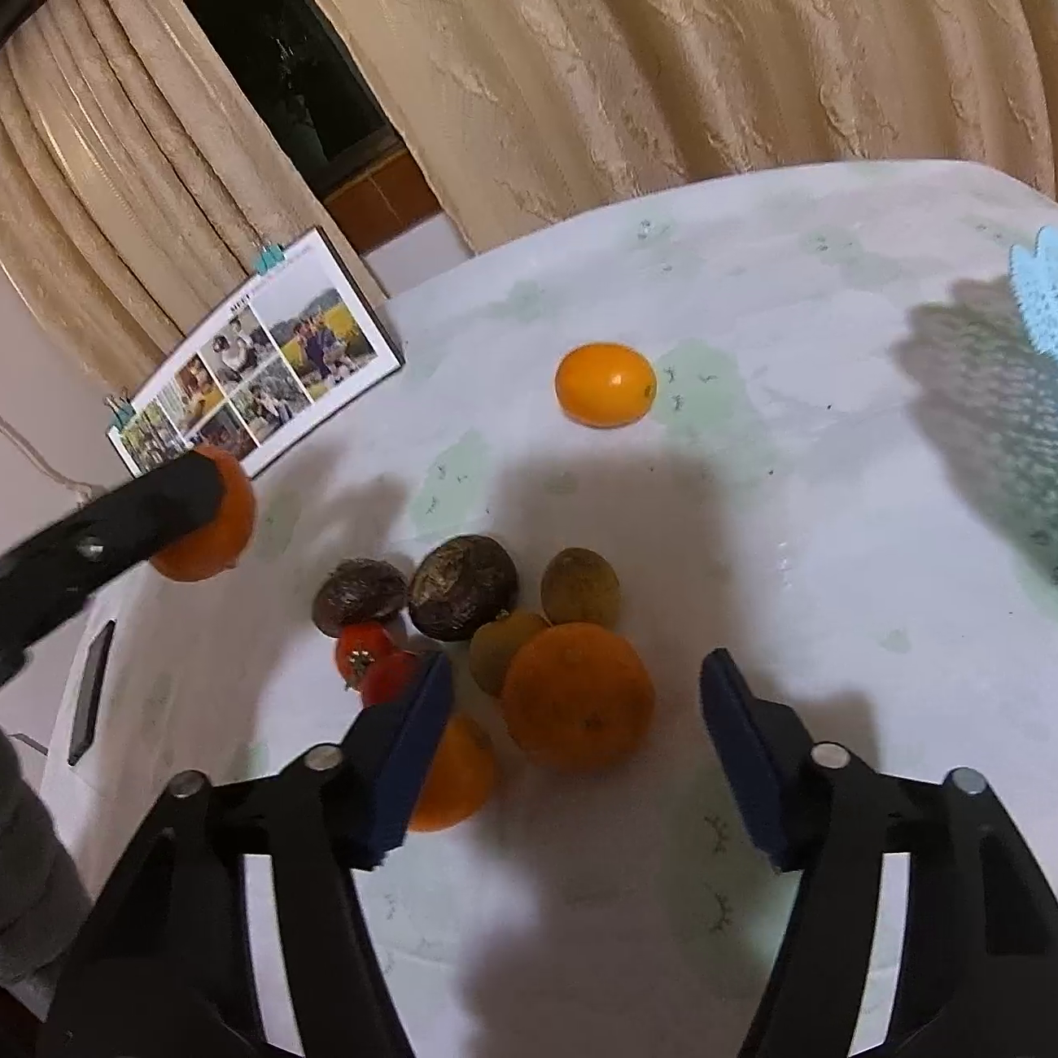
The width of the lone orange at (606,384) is 4.4 cm.
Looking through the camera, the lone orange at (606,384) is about 19.6 cm away.
